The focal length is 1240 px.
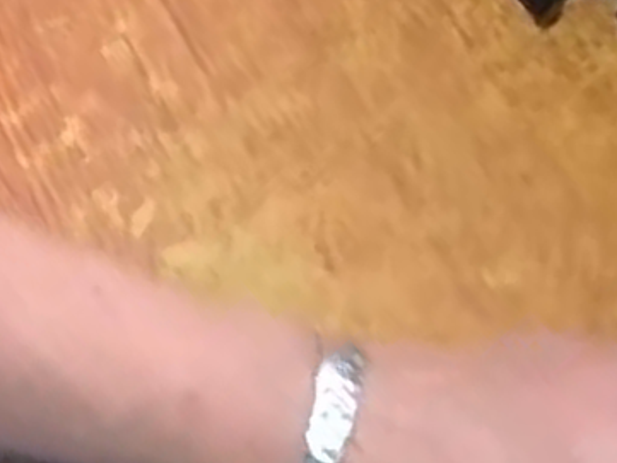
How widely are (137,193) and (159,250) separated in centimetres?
2.0

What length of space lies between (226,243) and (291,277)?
2.3 cm

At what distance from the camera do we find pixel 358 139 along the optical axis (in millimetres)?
408

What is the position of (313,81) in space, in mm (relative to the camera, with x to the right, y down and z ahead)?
(2, -50, 413)

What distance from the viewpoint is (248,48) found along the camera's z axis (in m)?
0.413

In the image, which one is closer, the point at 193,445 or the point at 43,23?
the point at 193,445

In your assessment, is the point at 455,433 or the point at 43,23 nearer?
the point at 455,433

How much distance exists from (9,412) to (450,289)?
15.2cm

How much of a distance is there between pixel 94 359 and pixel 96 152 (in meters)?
0.106

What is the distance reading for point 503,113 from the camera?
41.8 centimetres

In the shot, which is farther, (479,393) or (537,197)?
(537,197)

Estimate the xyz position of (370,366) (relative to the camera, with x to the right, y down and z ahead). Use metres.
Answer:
(0.016, 0.035, 0.326)

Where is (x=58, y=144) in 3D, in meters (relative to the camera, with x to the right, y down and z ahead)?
(-0.080, -0.028, 0.393)

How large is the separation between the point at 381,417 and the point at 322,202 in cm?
10.2

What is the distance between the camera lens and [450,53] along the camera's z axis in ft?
1.385

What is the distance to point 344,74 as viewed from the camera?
415mm

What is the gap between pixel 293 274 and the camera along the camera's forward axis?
0.390 m

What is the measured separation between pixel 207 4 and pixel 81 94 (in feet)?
0.177

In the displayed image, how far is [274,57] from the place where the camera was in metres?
0.413

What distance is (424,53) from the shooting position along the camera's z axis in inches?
16.58

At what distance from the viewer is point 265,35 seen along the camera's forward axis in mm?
416
